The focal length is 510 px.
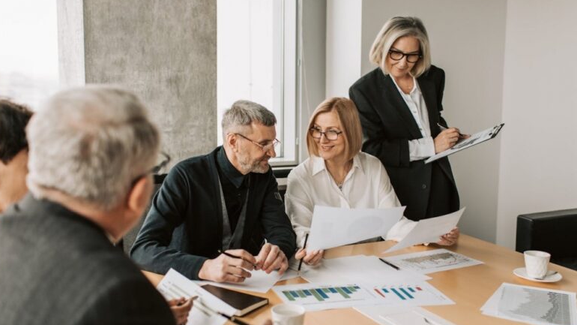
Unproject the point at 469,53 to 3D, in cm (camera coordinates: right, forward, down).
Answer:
(123, 349, -74)

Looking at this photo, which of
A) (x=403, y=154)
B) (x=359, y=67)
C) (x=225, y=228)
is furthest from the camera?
(x=359, y=67)

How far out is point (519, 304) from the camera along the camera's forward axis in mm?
1452

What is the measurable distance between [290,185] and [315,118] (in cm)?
33

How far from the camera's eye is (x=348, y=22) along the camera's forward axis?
312 cm

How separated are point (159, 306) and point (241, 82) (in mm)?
2629

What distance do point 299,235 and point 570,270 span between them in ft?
3.22

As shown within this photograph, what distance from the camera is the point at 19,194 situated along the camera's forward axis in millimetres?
1281

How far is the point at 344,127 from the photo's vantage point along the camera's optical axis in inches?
89.4

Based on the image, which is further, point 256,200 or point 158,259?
point 256,200

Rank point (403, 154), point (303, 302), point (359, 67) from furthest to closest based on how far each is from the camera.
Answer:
point (359, 67), point (403, 154), point (303, 302)

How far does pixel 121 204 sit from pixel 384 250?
134 cm

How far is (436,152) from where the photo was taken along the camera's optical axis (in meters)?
2.48

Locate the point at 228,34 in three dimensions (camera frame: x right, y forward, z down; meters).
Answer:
(-0.38, 3.18, -0.80)

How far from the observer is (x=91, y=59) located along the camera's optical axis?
254 centimetres

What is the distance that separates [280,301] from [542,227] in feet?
5.89

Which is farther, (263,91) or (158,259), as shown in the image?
(263,91)

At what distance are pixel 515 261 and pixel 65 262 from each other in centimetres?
163

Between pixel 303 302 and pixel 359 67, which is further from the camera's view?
pixel 359 67

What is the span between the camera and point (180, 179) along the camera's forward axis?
6.32 feet

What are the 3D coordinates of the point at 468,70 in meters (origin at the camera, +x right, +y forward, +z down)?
(1.24, 3.51, -0.63)

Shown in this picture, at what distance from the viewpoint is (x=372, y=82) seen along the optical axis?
8.56 ft

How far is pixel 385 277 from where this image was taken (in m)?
1.64
